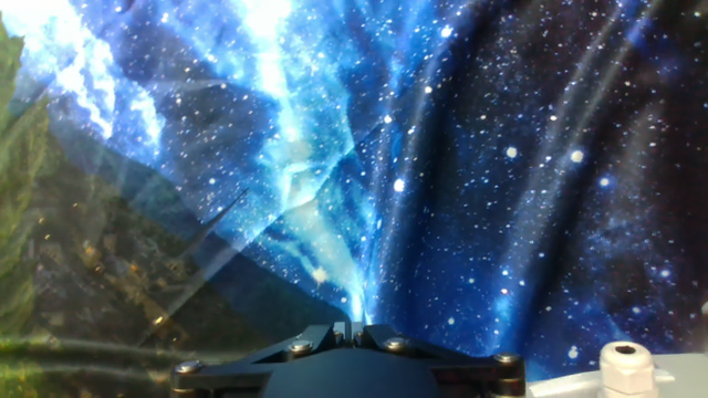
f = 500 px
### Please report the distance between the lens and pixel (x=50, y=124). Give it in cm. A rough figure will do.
40 cm

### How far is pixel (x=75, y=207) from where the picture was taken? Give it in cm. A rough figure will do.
41 cm

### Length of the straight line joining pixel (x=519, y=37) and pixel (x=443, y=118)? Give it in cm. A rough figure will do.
9 cm

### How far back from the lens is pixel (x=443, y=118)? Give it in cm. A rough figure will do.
39 cm

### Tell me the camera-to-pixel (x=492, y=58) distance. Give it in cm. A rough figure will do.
39 cm

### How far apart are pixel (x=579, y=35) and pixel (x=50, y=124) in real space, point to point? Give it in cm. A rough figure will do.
42 cm

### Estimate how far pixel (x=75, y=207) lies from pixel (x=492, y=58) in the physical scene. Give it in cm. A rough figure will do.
36 cm

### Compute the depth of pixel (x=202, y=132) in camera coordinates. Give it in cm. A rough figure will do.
40 cm

